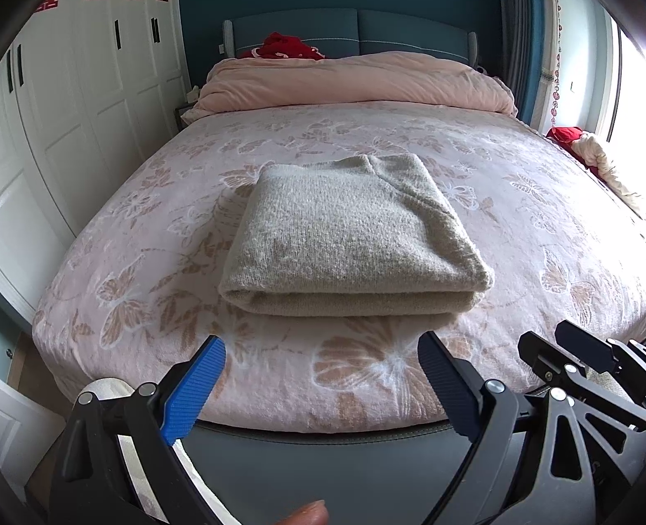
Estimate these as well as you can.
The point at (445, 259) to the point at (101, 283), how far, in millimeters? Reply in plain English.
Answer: A straight line from the point at (445, 259) to the point at (101, 283) would be 433 millimeters long.
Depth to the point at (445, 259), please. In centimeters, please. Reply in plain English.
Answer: From the lens, the point at (445, 259) is about 20.7 centimeters away.
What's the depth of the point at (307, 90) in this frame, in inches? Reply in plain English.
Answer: The distance between the lens and the point at (307, 90) is 33.2 inches.
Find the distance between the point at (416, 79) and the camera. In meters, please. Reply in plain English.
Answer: Measured from the camera, the point at (416, 79) is 0.912 meters away.
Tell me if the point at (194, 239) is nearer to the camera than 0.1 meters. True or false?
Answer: False
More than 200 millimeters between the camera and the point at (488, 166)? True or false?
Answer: True
